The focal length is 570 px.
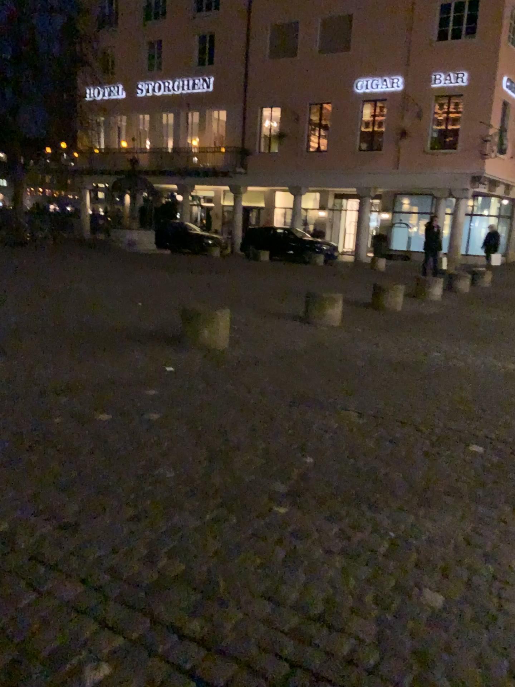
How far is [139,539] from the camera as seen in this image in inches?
89.6

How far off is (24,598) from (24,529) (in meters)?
0.48

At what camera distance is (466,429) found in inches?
148

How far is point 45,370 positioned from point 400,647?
12.2 ft

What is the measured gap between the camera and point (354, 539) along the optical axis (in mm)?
2338

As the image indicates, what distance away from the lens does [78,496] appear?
2.62 meters

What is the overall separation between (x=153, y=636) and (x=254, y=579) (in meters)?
0.44

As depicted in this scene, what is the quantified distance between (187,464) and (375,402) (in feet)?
5.78

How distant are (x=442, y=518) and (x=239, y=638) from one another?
1.20 metres

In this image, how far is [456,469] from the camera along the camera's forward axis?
3098mm

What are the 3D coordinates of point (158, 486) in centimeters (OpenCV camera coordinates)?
(-47, 72, 275)

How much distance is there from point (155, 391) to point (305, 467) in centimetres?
166

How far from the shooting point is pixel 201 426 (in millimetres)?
3607

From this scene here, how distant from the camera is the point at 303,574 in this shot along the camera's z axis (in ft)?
6.85

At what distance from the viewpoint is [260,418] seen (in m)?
3.81

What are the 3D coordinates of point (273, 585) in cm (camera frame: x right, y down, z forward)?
(6, 88, 202)

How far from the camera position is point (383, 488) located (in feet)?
9.25

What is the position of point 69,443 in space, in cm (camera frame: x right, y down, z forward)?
(-106, 61, 325)
